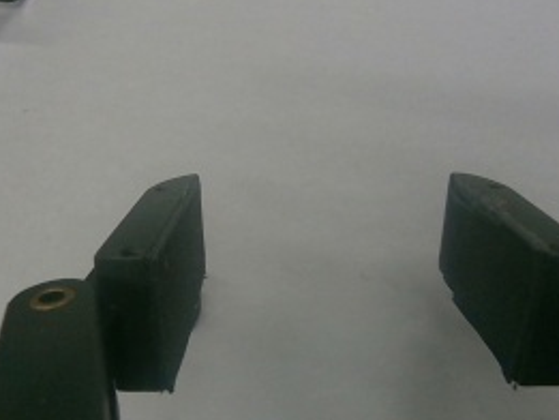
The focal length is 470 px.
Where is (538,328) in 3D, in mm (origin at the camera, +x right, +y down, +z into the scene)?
(42, 19, 73)

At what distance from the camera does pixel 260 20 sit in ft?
0.58

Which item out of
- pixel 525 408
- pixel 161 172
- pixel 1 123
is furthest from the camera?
pixel 1 123

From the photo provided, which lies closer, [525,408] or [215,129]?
[525,408]

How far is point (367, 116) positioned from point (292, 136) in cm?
2.5

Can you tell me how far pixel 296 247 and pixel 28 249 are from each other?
8.4cm

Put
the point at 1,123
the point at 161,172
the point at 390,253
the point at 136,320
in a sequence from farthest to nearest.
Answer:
the point at 1,123, the point at 161,172, the point at 390,253, the point at 136,320

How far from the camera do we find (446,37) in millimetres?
158

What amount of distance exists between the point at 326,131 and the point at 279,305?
5.7cm

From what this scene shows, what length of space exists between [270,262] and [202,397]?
0.129ft

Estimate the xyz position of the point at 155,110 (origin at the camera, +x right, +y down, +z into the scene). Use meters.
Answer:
(-0.043, -0.035, 0.164)

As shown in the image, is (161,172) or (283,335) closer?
(283,335)

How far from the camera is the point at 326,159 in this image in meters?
0.14

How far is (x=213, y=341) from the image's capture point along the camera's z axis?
12.3 cm

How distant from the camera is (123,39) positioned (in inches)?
7.20

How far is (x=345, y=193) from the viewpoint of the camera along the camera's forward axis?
136 millimetres

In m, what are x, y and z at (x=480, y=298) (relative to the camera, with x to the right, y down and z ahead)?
(0.038, 0.017, 0.086)

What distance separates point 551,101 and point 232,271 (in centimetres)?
10.9

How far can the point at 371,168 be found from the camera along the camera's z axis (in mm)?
139

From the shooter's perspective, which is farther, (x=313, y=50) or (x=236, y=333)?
(x=313, y=50)

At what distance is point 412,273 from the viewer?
0.12 metres

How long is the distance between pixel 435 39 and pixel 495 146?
4.7 centimetres

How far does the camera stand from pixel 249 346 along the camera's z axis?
0.396 feet
